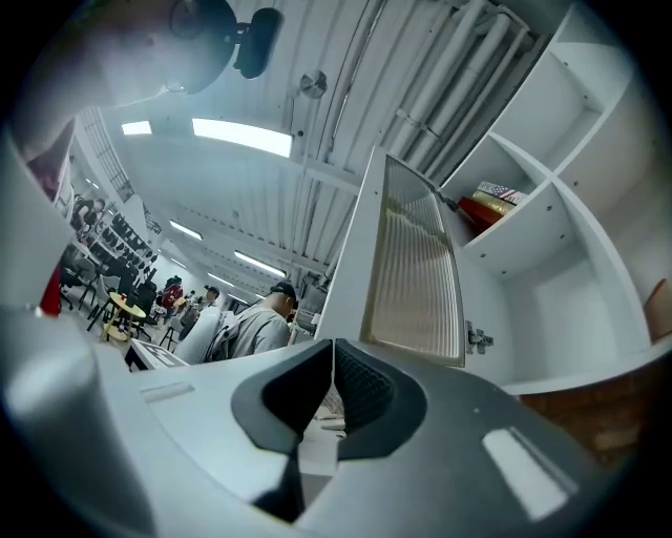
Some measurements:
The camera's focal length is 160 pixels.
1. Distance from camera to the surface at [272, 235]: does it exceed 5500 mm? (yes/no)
No
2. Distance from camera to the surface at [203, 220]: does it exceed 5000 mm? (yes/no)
No
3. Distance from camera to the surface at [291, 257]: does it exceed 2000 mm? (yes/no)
Yes
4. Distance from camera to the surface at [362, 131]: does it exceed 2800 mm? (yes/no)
No
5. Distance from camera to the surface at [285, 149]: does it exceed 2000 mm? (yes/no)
No
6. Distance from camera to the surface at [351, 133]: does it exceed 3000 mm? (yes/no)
No
